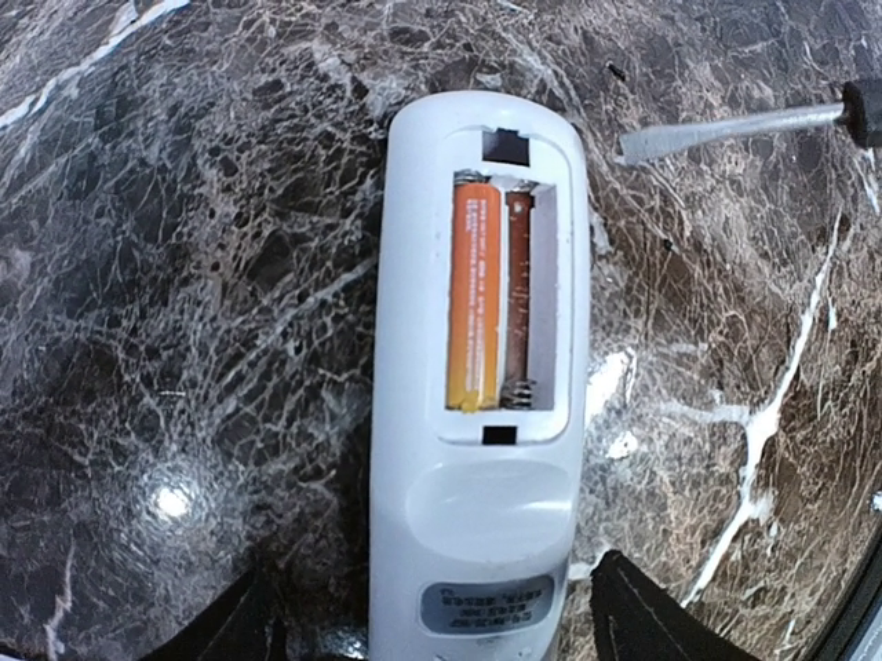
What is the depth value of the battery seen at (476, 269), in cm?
That's 8.8 centimetres.
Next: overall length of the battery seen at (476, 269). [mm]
About 45 millimetres.
